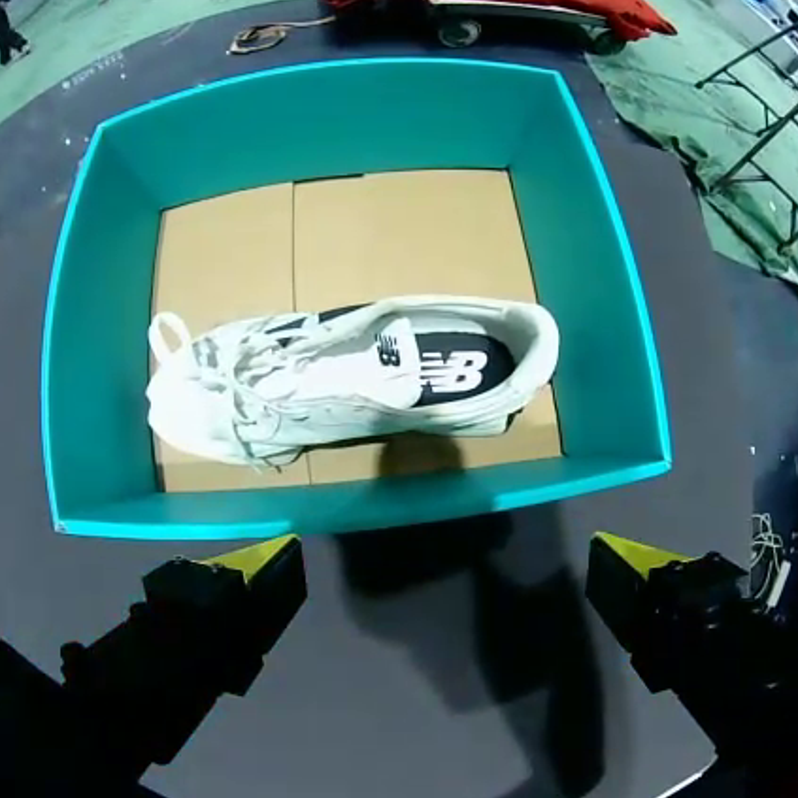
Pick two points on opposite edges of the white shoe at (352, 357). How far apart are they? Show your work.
True size ≈ 7.5 cm
Edges: (349, 309), (357, 439)
Apparent size = √((357 - 349)² + (439 - 309)²) = 130 px
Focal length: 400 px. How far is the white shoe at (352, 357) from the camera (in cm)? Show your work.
Depth = focal length × true size / apparent size = 400 × 7.5 / 130 = 23.1 cm
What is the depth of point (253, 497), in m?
0.244
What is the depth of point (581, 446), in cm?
29.7
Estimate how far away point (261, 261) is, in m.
0.308
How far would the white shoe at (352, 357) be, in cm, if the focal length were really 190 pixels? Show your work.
Depth = focal length × true size / apparent size = 190 × 7.5 / 130 = 11.0 cm
